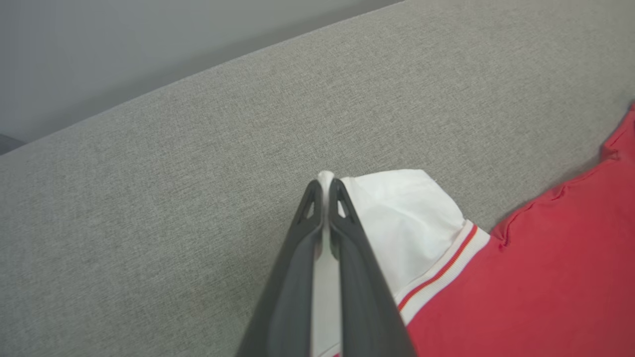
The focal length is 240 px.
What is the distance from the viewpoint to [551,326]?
16.0 cm

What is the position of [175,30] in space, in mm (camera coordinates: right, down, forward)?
(-192, -189, 322)

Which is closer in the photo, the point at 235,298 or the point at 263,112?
the point at 235,298

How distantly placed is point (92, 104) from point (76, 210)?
22.9cm

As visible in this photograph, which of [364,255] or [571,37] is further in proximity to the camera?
[571,37]

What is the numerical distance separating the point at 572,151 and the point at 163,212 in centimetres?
33.6

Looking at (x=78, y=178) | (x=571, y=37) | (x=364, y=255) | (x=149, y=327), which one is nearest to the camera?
(x=364, y=255)

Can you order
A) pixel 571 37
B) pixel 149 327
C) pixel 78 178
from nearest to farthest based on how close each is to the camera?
pixel 149 327 < pixel 78 178 < pixel 571 37

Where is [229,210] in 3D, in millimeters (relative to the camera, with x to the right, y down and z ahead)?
(-60, 28, 167)

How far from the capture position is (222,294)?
0.151 metres

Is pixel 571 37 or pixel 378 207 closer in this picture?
pixel 378 207

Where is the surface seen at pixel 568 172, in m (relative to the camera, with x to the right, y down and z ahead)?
(0.213, 0.002, 0.197)

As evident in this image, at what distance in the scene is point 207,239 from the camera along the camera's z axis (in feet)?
0.526

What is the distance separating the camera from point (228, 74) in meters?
0.211

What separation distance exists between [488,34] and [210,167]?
0.300 m

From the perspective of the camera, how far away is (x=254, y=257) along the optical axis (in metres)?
0.159

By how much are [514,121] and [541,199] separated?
0.069 metres

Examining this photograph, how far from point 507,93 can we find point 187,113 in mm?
281

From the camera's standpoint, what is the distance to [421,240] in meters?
0.163

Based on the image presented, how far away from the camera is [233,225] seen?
16.4 cm

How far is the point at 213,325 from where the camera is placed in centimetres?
14.6

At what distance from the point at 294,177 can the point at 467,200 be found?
131mm

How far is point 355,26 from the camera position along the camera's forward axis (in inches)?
9.52
